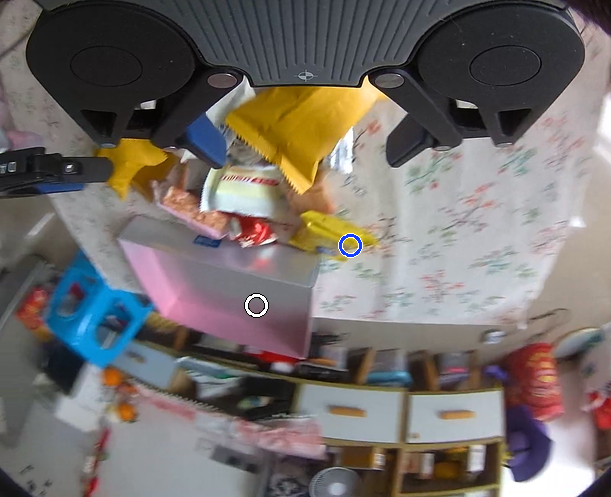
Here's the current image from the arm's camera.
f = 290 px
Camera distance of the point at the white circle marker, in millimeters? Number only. 410
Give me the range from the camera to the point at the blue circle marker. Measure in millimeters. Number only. 231
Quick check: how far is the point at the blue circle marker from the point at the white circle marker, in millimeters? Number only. 231
